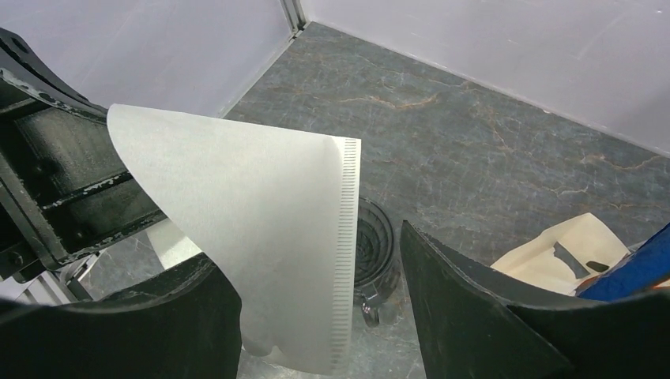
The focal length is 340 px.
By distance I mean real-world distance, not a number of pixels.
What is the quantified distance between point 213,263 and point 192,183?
38 millimetres

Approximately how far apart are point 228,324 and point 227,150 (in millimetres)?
66

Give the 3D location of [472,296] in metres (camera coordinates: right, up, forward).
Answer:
(0.031, -0.024, 0.075)

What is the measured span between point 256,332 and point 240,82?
0.701 metres

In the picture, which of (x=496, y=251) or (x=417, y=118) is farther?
(x=417, y=118)

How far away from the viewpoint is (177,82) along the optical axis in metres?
0.644

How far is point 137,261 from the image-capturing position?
23.47 inches

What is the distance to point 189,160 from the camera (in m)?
0.129

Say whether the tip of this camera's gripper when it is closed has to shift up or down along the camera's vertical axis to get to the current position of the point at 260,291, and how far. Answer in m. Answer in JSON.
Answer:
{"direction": "down", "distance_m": 0.020}

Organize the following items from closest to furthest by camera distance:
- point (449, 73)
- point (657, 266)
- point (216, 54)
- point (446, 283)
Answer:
point (446, 283)
point (657, 266)
point (449, 73)
point (216, 54)

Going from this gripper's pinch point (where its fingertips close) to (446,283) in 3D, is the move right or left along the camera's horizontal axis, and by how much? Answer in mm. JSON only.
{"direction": "right", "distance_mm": 32}

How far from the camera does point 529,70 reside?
0.538 metres

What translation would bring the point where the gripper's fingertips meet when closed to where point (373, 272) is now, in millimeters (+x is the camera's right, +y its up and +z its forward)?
(45, -71, 219)

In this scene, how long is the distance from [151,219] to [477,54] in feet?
1.930

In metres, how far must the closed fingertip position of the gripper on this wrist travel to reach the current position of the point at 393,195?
0.420

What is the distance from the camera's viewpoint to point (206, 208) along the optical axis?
124 millimetres

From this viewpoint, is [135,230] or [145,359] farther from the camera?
[135,230]

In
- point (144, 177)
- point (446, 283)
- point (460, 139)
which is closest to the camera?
point (446, 283)

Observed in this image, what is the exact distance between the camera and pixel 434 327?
0.339 ft

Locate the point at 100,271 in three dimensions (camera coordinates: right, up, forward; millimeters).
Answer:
(-417, -145, 604)

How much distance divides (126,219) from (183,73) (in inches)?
22.89

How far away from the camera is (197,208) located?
12.2 cm

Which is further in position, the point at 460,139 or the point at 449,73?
the point at 449,73

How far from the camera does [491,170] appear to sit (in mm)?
544

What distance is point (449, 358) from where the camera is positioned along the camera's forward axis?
3.56 inches

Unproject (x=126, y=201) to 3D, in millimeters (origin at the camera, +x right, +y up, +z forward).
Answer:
(-91, -5, 148)

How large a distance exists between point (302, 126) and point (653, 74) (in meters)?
0.519
